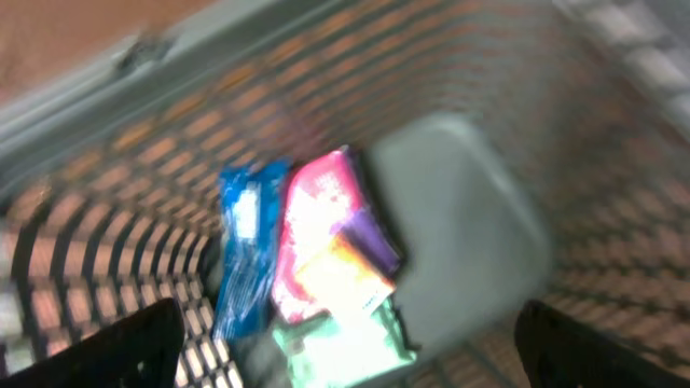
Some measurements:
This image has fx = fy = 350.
### vertical offset, wrist-cam image, gripper line to the basket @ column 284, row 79
I need it in cm. Return JSON. Positive means up.
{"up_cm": 4}

### how far do I still have to push forward to be even with the blue packet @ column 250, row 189
I need it in cm. Return JSON.
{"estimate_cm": 21}

### How much more forward travel do the fingers need to be level with the basket? I need it in cm. Return JSON.
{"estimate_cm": 18}

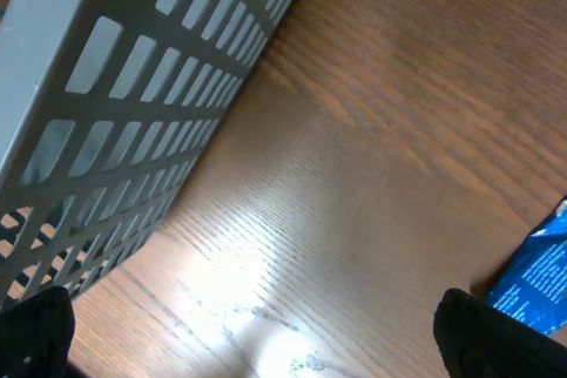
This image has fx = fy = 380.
### how far do I still have to push forward to be even with the blue packet
I need it in cm. Return JSON.
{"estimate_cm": 15}

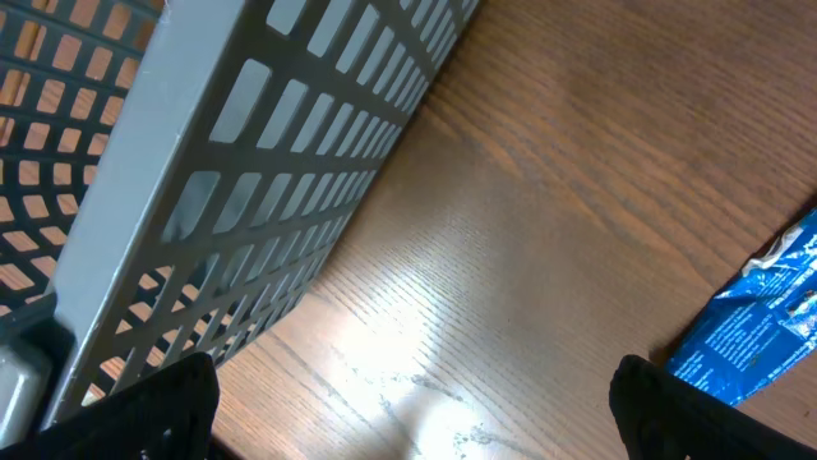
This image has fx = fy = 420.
### how far do I still have to push forward to be even with the blue packet
I need it in cm. Return JSON.
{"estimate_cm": 15}

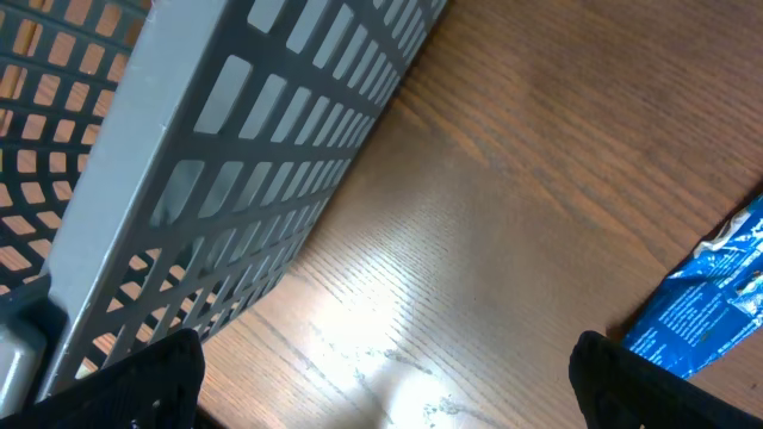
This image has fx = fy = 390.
### how far do I still have to push forward to be even with the blue snack packet
I need it in cm. Return JSON.
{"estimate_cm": 14}

